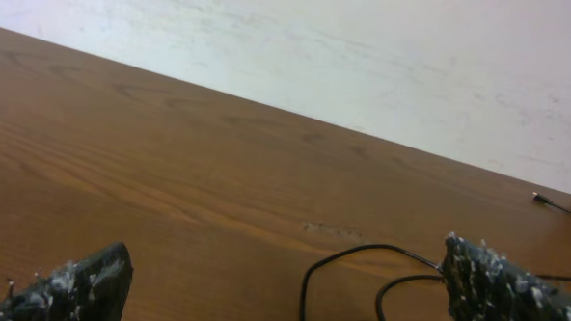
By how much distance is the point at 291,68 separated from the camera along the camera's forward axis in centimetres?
57.9

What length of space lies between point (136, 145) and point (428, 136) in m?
0.52

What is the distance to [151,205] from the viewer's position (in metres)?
0.33

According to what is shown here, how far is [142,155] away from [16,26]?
0.47 metres

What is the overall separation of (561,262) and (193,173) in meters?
0.51

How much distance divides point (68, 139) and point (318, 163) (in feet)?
1.10

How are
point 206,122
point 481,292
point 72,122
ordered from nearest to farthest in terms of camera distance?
point 481,292, point 72,122, point 206,122

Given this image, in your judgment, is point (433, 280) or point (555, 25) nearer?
point (433, 280)

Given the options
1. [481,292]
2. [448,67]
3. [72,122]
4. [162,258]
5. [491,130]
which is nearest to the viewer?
[481,292]

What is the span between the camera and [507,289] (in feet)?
0.23

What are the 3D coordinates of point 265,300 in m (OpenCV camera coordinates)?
(-0.017, 0.120, 0.268)

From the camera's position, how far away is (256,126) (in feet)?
1.75

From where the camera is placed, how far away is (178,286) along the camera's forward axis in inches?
10.14

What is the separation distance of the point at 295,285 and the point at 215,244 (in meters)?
0.09

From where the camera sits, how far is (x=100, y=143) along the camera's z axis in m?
0.39

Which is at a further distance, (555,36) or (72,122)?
(555,36)

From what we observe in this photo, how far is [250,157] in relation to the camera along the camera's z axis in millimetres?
450

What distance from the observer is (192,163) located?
0.40 metres

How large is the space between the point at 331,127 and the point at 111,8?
462 mm

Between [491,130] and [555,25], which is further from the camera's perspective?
[491,130]

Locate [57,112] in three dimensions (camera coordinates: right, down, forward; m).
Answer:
(-0.311, -0.066, 0.419)

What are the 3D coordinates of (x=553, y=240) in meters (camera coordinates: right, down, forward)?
(0.402, 0.120, 0.471)

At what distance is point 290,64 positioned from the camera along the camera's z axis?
574 millimetres
